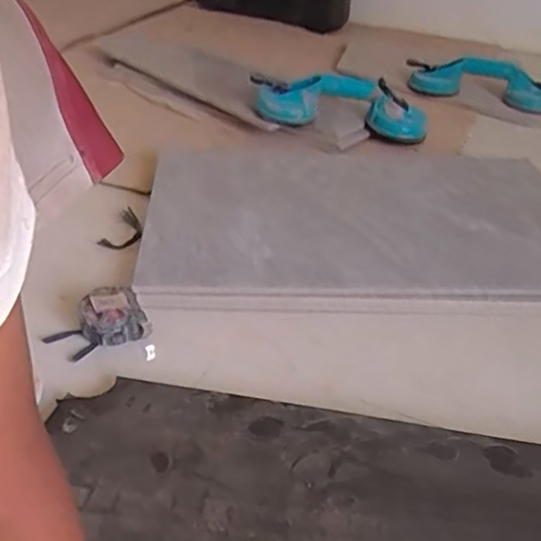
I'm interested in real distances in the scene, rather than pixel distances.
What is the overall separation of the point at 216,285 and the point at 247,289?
0.121 feet

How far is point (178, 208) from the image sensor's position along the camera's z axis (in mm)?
854

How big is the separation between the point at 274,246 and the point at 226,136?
17.26 inches

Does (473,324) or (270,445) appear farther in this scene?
(473,324)

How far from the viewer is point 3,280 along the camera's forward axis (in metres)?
0.23

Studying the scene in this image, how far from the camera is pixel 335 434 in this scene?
528mm

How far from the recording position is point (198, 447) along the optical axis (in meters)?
0.52

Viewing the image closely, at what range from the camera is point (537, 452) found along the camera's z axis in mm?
507

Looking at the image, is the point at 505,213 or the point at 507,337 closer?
the point at 507,337

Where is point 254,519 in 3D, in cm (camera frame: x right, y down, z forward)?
(-1.2, 19.3, 45.3)

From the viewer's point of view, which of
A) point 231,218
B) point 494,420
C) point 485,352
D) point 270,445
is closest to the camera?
point 270,445

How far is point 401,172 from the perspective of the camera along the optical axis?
1.02m

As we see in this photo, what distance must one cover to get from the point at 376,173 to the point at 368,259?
259 millimetres

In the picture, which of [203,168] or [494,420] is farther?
[203,168]

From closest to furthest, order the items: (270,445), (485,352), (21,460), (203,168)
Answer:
1. (21,460)
2. (270,445)
3. (485,352)
4. (203,168)

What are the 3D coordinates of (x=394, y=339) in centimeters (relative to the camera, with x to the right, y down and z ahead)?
(14.6, 8.2, 70.6)

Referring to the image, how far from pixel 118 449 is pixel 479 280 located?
1.546ft

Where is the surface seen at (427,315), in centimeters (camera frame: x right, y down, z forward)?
(19.1, 5.6, 73.5)

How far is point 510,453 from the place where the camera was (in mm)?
505

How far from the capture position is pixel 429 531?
436mm

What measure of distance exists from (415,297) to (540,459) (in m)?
0.27

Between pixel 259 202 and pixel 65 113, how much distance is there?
57.9 cm

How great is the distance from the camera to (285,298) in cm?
72.2
